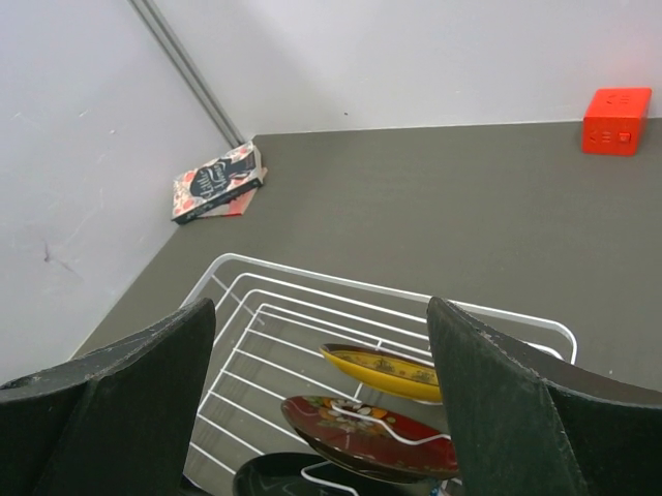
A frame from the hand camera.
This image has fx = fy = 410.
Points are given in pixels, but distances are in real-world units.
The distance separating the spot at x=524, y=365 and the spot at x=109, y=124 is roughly 88cm.
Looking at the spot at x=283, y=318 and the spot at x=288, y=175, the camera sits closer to the spot at x=283, y=318.
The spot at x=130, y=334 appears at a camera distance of 67cm.
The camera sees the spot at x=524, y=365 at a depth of 8cm.
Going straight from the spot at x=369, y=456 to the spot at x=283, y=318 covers 30cm.
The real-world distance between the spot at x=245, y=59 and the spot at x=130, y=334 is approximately 56cm.
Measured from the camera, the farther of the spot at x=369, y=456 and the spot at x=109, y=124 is the spot at x=109, y=124.
